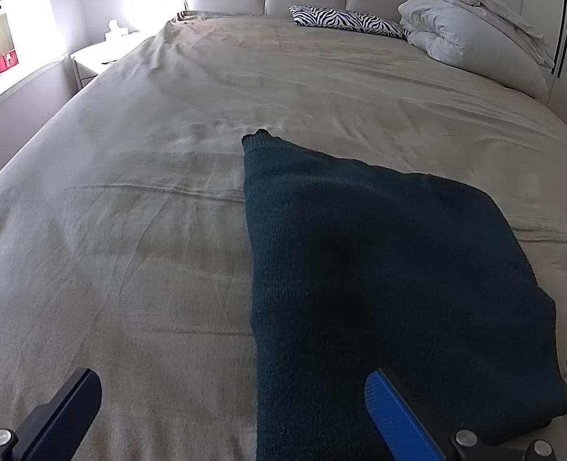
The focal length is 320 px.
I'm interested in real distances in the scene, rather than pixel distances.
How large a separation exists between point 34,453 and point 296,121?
43.0 centimetres

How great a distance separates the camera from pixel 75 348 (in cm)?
15.9

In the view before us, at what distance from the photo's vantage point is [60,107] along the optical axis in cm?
134.7

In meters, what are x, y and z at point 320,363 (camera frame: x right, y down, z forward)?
(0.019, 0.060, 0.140)

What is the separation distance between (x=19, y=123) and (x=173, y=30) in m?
0.79

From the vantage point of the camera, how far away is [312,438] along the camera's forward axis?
0.12 meters

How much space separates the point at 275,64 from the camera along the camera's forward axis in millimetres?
650

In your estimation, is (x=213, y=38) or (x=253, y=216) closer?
(x=253, y=216)

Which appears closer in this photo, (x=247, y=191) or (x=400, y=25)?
(x=247, y=191)

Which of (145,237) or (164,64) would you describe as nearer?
(145,237)

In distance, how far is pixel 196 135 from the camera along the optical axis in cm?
35.8

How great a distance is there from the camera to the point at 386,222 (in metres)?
0.22

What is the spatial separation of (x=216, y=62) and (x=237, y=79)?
0.15 meters

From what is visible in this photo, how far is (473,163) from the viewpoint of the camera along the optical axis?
419 mm

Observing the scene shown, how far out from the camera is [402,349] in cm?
15.3

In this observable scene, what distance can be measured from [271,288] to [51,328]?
149mm

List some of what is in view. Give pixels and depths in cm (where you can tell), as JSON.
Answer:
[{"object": "bundled white duvet", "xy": [478, 31]}, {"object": "bed", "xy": [138, 247], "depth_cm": 22.3}]

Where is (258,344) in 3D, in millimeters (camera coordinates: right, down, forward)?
(-12, 56, 153)
